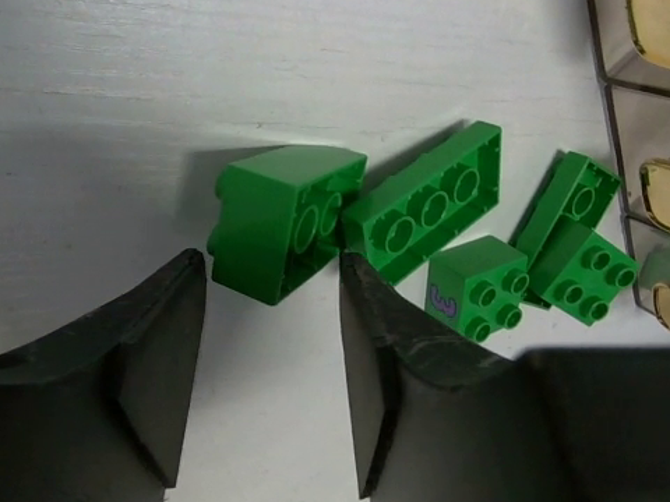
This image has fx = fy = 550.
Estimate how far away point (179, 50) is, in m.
0.134
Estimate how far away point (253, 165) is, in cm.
13.9
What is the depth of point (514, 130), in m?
0.202
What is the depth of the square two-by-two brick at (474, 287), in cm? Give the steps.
Physical size ≈ 3.5 cm
Edge pixels: (427, 282), (524, 293)
Apparent size = √((524 - 427)² + (293 - 282)²) = 98 px
Depth = focal length · physical size / apparent size = 550 · 3.5 / 98 = 19.6 cm
